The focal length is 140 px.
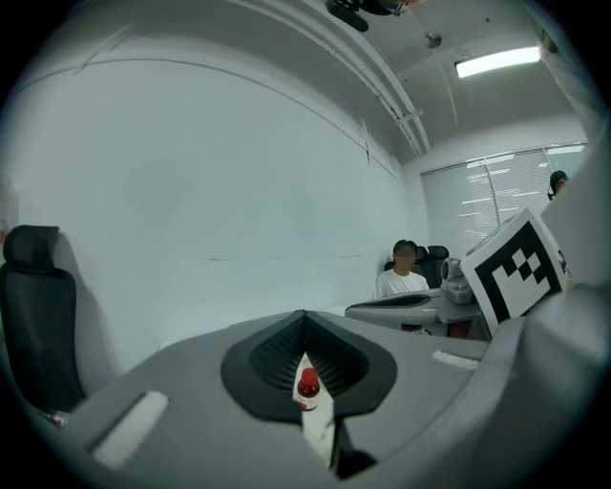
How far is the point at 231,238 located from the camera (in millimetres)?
549

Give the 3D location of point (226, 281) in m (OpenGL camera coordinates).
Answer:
(-0.316, -0.159, -0.523)

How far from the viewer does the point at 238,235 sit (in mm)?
566

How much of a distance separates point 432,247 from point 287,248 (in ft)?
6.299

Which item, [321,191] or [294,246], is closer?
[294,246]

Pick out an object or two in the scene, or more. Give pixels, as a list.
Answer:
- bottle [306, 388]

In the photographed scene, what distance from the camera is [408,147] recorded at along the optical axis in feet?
6.934

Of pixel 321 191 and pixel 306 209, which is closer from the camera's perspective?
pixel 306 209

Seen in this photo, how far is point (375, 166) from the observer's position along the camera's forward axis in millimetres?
1447

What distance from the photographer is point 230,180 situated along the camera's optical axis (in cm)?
55.2

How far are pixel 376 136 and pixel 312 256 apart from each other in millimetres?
2081

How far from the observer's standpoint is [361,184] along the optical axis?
3.902 ft

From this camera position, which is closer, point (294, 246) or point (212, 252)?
point (212, 252)

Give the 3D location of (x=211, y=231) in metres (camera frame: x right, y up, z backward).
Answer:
(-0.368, 0.039, -0.502)

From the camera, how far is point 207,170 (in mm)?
493

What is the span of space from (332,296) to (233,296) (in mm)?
594

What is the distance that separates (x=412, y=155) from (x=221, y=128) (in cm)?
301.7

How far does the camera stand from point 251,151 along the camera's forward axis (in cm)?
61.3
